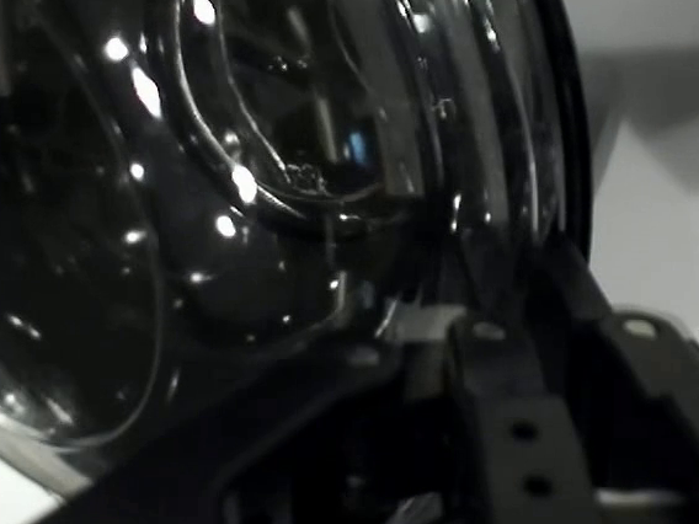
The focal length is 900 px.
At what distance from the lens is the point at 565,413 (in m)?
0.10

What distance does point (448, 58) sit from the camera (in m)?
0.18

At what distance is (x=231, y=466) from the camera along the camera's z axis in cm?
10.0

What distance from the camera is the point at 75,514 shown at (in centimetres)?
9.4

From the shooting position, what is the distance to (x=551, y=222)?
0.19m

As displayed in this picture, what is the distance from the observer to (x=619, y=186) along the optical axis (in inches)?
10.54

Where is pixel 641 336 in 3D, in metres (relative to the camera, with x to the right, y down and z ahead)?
(0.041, 0.010, 0.128)

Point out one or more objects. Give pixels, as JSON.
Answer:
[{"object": "lid", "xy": [87, 118]}]

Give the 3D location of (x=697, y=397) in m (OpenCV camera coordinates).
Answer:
(0.040, 0.016, 0.106)

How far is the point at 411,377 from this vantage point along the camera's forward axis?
0.13m

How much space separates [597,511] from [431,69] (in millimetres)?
111

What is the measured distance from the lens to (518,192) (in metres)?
0.19
